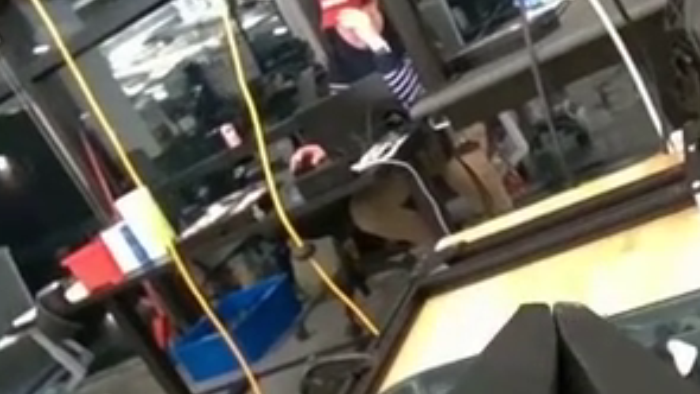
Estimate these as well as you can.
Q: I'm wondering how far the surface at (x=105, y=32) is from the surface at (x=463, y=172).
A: Approximately 302.1 cm.
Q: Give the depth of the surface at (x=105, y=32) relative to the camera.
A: Approximately 397.5 cm.
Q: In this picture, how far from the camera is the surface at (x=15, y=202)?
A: Approximately 430.6 cm.
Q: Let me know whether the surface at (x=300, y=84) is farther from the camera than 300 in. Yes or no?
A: No.
